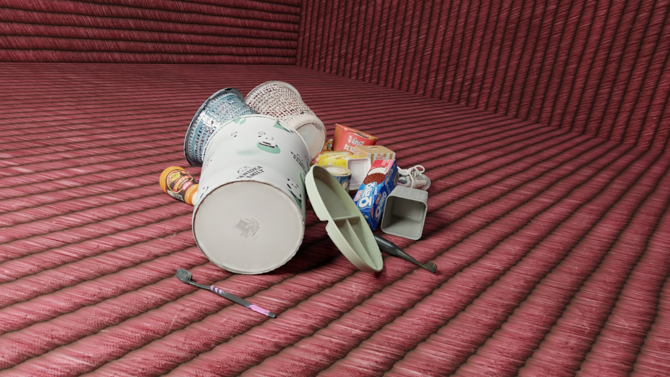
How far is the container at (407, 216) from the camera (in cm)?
108.4
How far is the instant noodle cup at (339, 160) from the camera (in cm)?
118.5
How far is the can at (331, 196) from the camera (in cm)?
109.4
